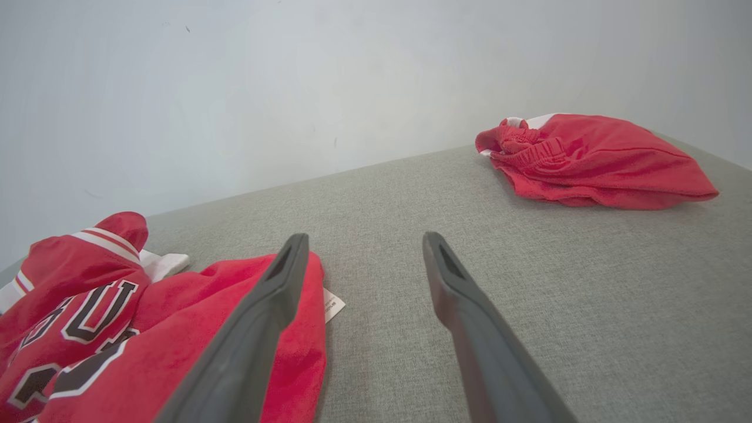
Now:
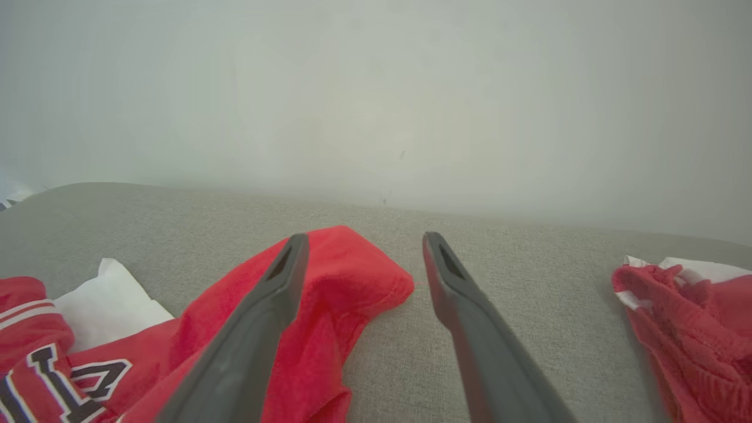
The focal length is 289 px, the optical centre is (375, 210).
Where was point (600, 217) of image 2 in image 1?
hidden
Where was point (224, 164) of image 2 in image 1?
[216, 195]
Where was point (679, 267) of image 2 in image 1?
[507, 119]
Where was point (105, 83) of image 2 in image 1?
[107, 158]
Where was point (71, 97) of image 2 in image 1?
[80, 179]
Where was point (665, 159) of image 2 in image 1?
[531, 82]
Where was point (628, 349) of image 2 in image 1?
[494, 176]
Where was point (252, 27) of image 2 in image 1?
[213, 81]
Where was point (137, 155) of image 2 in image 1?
[143, 211]
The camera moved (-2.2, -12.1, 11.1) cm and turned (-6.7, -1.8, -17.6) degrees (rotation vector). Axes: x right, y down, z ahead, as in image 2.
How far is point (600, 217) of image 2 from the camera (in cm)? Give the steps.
In image 1: hidden, so can't triangulate
Depth ≈ 42.9 cm
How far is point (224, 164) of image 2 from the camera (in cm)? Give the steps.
In image 1: (216, 195)
Lens distortion: small
Corrected for the turn = (216, 195) rotated by (6.7, 1.8, 17.6) degrees = (241, 115)
Parallax in y = 115 - 164 = -49 px
Pixels from centre = 115 - 210 = -95 px
Depth = (focal length × move down - pixels from centre × move ahead) / parallax = (289 × (-12.1) - (-95) × 11.1) / (-49) = (-3496.9 - (-1054.5)) / (-49) = -2442.4 / (-49) = 49.8 cm
